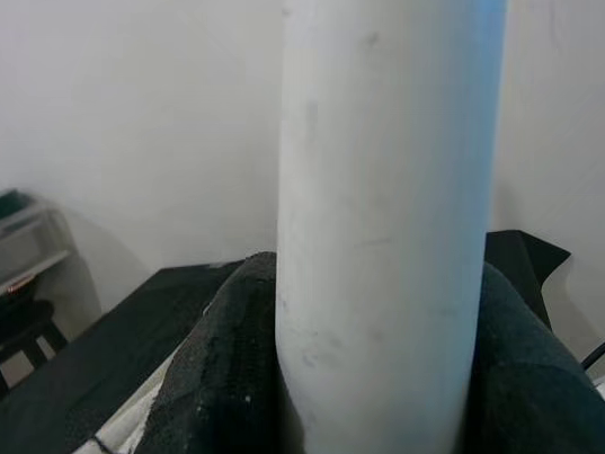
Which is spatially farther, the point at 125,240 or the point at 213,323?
the point at 125,240

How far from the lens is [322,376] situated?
6.0 cm

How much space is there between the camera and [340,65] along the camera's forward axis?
5.6 cm

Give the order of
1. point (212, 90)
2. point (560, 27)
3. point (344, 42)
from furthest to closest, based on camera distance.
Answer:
point (212, 90)
point (560, 27)
point (344, 42)

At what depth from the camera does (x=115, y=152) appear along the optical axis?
892mm

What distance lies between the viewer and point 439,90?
0.178 feet

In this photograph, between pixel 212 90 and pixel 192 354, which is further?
pixel 212 90

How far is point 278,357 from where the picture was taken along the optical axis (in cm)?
6.7

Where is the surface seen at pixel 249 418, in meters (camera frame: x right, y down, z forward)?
(-0.006, 0.023, 0.057)

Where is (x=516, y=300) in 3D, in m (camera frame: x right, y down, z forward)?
(0.035, 0.012, 0.074)

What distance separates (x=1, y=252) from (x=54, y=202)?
0.475 ft

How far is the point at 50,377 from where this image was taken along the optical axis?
0.821 meters

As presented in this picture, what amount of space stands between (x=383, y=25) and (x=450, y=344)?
0.041 m

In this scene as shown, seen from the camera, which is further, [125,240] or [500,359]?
[125,240]

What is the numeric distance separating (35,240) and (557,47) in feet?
3.503

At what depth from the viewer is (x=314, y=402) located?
6.1 centimetres

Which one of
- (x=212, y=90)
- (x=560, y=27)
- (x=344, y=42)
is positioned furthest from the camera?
(x=212, y=90)

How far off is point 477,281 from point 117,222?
1001mm

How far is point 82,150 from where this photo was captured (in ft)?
3.017

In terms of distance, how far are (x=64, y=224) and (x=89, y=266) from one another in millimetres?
109

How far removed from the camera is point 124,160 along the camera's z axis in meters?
0.892

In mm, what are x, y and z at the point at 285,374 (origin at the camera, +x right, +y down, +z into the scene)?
(-2, 20, 65)

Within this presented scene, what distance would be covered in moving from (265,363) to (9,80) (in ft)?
3.472
